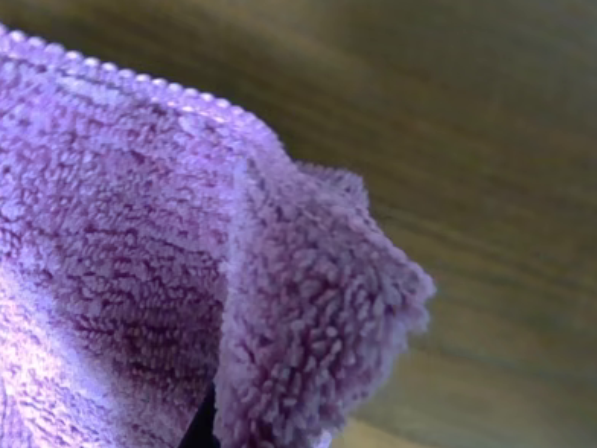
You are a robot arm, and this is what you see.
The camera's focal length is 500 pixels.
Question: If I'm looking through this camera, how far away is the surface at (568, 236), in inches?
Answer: 7.2

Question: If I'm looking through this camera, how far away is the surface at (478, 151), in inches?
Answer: 6.8

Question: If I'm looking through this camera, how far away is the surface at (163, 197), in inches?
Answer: 5.3

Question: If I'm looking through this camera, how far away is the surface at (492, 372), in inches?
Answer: 6.8

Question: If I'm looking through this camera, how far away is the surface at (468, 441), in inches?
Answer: 6.7

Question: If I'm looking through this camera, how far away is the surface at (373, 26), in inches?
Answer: 6.3

